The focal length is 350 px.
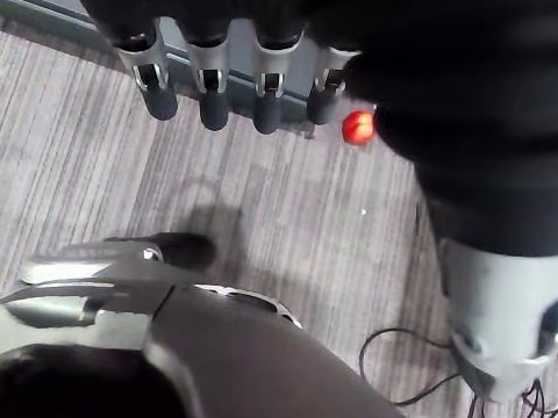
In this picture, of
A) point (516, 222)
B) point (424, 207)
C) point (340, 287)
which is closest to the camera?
point (516, 222)

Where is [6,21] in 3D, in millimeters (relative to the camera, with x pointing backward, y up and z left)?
(-493, 274, 397)

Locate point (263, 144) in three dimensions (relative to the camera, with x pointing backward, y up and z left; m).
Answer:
(-0.623, 0.114, 0.027)

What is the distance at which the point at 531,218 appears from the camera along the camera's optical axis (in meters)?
0.073

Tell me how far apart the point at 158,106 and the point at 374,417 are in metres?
0.150

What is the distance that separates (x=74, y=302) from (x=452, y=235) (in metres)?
0.134

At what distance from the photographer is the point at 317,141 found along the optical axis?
657 millimetres

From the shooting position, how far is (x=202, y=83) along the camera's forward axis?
0.153 meters

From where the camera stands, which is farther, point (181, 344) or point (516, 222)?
point (181, 344)

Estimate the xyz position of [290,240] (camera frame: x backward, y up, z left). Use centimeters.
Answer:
(-62.4, -5.6, -2.0)

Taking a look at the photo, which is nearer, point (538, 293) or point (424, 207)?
point (538, 293)

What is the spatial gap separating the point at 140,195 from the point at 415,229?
1.660 ft

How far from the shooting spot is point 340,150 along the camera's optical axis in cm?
66.8

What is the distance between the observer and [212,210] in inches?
23.09

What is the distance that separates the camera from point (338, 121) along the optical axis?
67.4cm

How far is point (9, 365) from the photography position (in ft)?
0.361

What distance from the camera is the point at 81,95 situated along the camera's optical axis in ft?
1.729

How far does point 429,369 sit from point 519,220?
0.715 metres

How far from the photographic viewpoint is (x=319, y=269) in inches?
25.03

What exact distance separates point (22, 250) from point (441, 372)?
74.1 cm

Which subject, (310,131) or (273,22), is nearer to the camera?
(273,22)

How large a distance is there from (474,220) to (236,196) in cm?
53.5

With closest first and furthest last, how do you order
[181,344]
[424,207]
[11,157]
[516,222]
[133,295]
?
[516,222] < [181,344] < [133,295] < [11,157] < [424,207]
